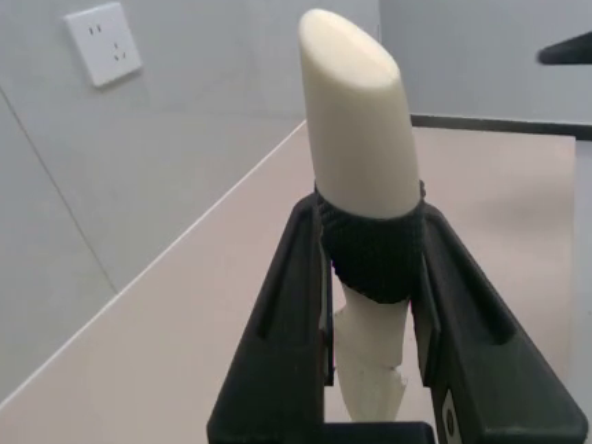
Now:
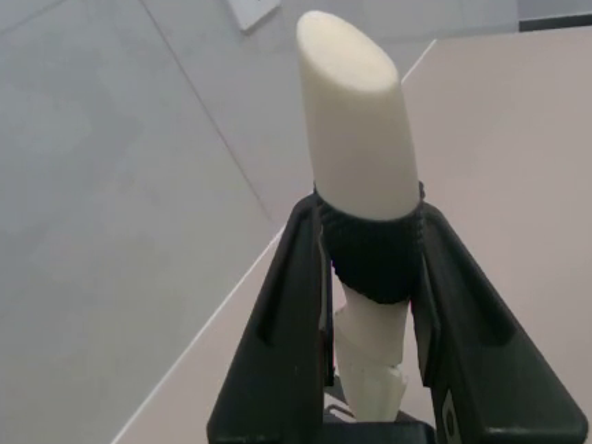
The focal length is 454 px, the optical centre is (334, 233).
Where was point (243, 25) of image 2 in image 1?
[97, 81]
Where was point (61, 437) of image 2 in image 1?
out of view
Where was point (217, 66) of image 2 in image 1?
[62, 118]
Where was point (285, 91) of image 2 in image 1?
[139, 151]
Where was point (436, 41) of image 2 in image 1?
[304, 122]
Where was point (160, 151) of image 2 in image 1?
out of view
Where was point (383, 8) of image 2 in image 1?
[253, 86]
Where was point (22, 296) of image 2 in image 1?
out of view
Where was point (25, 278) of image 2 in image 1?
out of view
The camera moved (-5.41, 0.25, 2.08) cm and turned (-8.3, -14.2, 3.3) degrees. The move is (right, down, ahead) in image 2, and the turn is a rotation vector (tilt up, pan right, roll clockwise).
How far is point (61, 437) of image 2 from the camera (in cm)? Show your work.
Match in image 1: out of view, so can't triangulate
Estimated depth ~ 51.6 cm
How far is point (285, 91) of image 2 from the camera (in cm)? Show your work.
Match in image 1: (139, 151)
Lens distortion: small
Corrected for the turn = (139, 151) rotated by (8.3, 14.2, -3.3) degrees = (252, 97)
Shift in x = 252 - 285 = -33 px
Pixels from centre = 252 - 334 = -82 px
Depth = (focal length * move right - pixels from centre * move ahead) / shift = (454 * (-5.41) - (-82) * 2.08) / (-33) = (-2456.14 - (-170.56)) / (-33) = -2285.58 / (-33) = 69.3 cm
